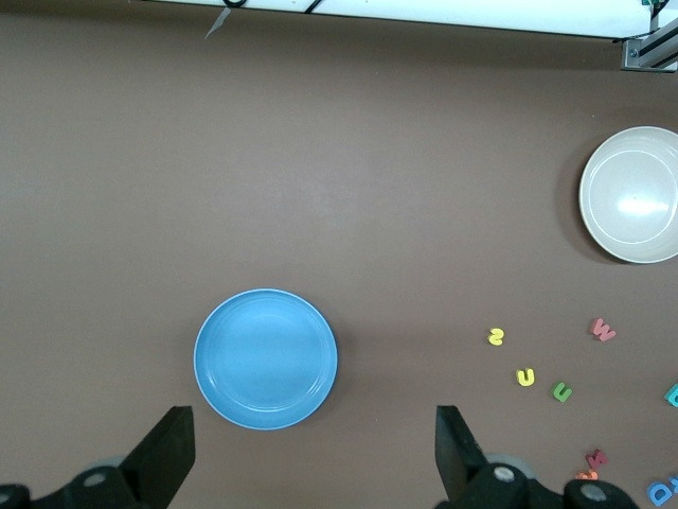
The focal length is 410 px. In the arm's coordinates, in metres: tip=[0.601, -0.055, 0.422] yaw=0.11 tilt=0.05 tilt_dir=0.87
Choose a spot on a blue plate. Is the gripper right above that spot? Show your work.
Blue plate: pixel (265, 357)
Going straight down, the gripper lands at: (324, 287)
Offset right in the picture ≈ -0.088 m
Offset up in the picture ≈ -0.098 m
Picture right, in the arm's axes = (cos(yaw), sin(yaw)) = (cos(0.11), sin(0.11)) = (0.994, 0.110)
Picture up, in the arm's axes = (-sin(yaw), cos(yaw)) = (-0.110, 0.994)
Move = offset right × picture right + offset up × picture up = -0.088 × (0.994, 0.110) + (-0.098) × (-0.110, 0.994) = (-0.077, -0.107) m
Target = tip + move = (0.601, -0.055) + (-0.077, -0.107) = (0.524, -0.162) m
Length of the move = √((-0.077)² + (-0.107)²) = 0.132 m
Lined up (within 0.02 m)? 0.132 ≥ 0.02, so no
